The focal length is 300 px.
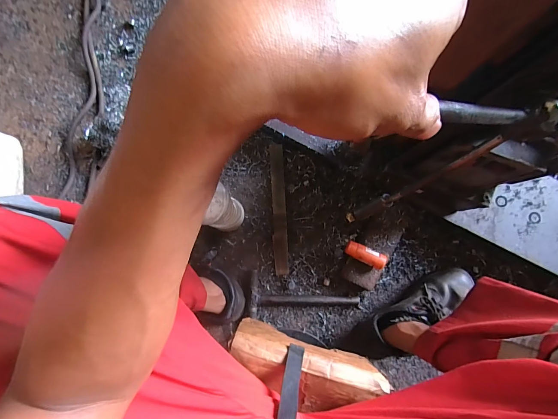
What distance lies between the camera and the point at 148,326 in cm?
16.2

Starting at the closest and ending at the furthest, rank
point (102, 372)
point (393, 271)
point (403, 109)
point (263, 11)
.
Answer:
point (263, 11), point (403, 109), point (102, 372), point (393, 271)

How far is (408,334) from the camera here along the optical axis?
1.903 feet

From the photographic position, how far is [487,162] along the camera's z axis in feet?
1.424

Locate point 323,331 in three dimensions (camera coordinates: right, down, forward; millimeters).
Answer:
(107, 291, 707)

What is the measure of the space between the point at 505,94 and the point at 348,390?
17.41 inches

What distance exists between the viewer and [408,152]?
0.495m

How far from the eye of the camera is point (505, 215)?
64.6cm

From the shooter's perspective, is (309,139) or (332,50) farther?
(309,139)

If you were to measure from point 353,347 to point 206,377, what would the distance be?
0.450 metres

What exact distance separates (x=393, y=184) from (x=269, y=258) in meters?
0.331

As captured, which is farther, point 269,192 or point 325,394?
point 269,192

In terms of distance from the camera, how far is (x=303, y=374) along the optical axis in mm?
466

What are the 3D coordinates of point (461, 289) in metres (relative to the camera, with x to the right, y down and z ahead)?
(0.399, 0.176, 0.645)

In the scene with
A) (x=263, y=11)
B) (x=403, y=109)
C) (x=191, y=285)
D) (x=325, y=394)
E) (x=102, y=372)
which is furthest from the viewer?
(x=191, y=285)

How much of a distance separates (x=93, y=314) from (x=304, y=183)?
619 millimetres

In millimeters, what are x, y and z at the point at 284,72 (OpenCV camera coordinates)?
(1, -35, 76)

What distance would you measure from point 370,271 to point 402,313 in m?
0.104

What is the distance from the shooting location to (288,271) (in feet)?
2.342

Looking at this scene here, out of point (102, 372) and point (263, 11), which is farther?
point (102, 372)

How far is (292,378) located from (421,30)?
0.457 meters

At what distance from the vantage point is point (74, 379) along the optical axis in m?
0.162

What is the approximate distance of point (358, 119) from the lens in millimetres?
102
